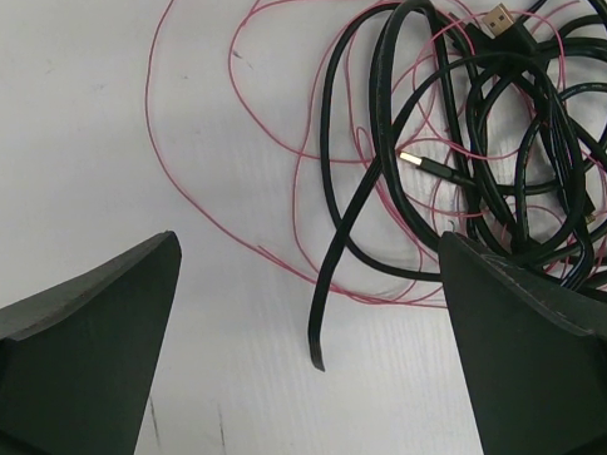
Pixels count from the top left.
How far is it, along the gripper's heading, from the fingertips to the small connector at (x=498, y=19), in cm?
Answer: Approx. 14.1 centimetres.
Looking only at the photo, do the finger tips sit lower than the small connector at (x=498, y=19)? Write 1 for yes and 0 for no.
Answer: 1.
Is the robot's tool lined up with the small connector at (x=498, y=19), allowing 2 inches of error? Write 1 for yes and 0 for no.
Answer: 0
